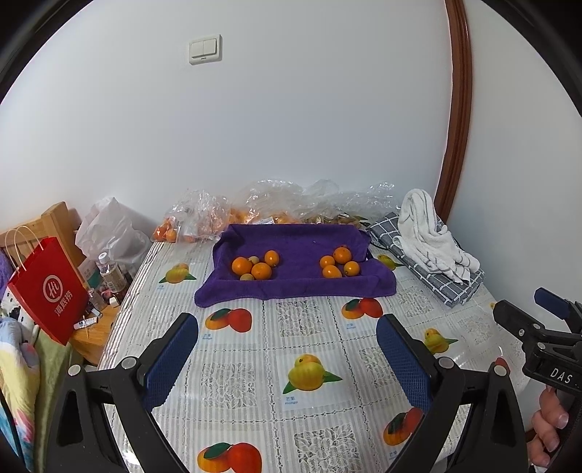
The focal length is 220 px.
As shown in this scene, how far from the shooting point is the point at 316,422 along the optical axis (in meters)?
0.232

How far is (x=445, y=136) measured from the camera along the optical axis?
1.843ft

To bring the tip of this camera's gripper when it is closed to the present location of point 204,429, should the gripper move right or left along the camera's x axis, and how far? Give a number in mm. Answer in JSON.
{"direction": "left", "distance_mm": 109}

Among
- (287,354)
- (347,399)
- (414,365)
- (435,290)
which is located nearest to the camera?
(414,365)

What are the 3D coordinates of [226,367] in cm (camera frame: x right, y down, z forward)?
(-9.3, 17.4, 29.7)

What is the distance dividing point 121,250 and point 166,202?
8.32 inches

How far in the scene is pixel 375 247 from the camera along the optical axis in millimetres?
567

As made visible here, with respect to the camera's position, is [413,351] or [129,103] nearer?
[413,351]

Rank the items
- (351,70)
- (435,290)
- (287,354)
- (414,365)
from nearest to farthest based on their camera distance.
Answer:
(414,365), (287,354), (435,290), (351,70)

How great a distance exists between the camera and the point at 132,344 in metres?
0.303

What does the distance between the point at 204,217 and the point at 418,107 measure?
2.391 ft

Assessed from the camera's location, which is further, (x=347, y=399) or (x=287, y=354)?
(x=287, y=354)

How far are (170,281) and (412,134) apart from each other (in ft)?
2.622

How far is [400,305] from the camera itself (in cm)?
40.3

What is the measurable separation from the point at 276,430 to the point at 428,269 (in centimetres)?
45.5

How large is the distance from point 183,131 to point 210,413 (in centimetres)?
65.2

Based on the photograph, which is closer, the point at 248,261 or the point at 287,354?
the point at 287,354

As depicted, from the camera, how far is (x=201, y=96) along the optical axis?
0.464 m

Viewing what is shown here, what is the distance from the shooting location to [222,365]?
0.299m

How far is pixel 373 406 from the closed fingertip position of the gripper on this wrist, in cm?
24.7

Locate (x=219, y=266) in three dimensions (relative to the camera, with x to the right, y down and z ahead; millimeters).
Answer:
(-134, 28, 428)

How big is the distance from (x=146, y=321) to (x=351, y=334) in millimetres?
375

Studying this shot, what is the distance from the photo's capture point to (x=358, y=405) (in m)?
0.248

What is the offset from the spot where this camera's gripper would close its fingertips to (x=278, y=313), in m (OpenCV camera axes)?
(-0.017, 0.075, 0.259)

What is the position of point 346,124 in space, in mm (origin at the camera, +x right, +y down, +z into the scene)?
(167, -363, 549)

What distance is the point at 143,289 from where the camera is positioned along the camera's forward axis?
1.356ft

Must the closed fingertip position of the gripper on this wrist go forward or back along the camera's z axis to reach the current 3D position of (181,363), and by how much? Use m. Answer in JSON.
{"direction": "back", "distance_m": 0.044}
